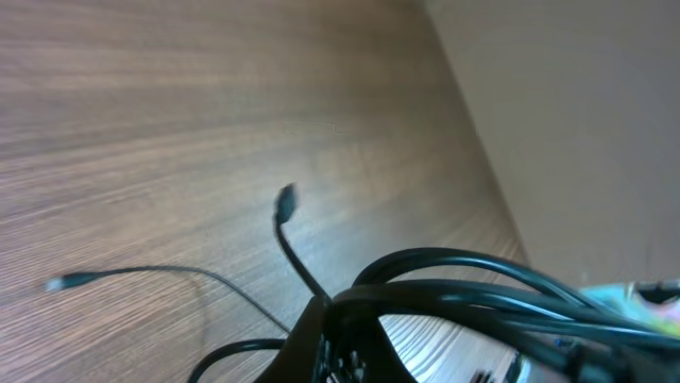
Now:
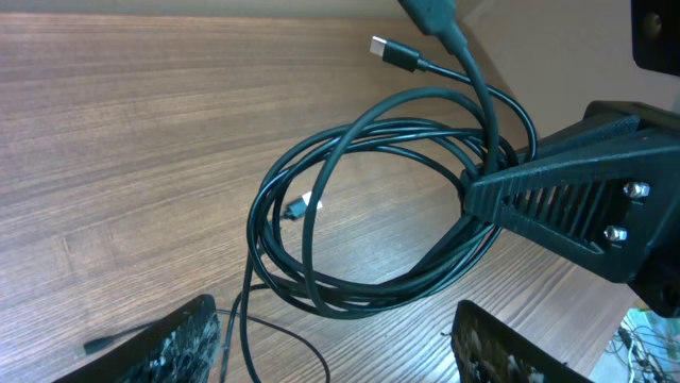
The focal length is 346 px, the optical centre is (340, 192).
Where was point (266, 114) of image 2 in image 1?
[205, 90]
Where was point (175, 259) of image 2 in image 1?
[62, 298]
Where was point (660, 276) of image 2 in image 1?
moved
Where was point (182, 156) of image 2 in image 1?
[78, 142]
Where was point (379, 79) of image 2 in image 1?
[341, 62]
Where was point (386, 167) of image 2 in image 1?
[343, 169]
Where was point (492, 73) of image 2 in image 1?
[446, 72]
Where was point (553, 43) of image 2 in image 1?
[509, 52]
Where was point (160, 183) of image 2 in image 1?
[40, 182]
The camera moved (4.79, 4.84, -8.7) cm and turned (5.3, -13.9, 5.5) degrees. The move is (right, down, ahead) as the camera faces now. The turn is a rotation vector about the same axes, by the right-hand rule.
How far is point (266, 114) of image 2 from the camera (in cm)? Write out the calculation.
In image 1: (205, 90)
Lens distortion: small
With the camera's turn undone = (205, 90) rotated by (-5.3, 13.9, -5.5) degrees = (290, 138)
Disparity in x = 290 - 266 = 24 px
Pixels from centre = 290 - 340 = -50 px
Depth = (focal length × move right - pixels from centre × move ahead) / disparity = (346 × 4.79 - (-50) × (-8.7)) / 24 = (1657.34 - 435) / 24 = 1222.34 / 24 = 50.9 cm
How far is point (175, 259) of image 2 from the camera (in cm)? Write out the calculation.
In image 1: (62, 298)
Lens distortion: small
With the camera's turn undone = (62, 298) rotated by (-5.3, 13.9, -5.5) degrees = (184, 336)
Disparity in y = 336 - 259 = 77 px
Pixels from centre = 336 - 192 = 144 px
Depth = (focal length × move down - pixels from centre × move ahead) / disparity = (346 × 4.84 - 144 × (-8.7)) / 77 = (1674.64 - (-1252.8)) / 77 = 2927.44 / 77 = 38.0 cm
